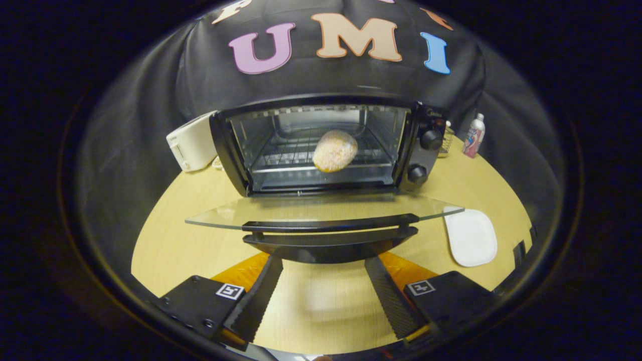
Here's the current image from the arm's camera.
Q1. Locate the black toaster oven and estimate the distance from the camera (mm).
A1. 424,150, 218 millimeters

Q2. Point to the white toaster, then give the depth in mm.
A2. 193,143, 344 millimeters

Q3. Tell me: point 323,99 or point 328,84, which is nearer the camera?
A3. It's point 323,99.

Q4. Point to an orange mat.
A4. This photo doesn't show any orange mat.

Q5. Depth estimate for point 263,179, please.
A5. Maybe 289 millimeters.

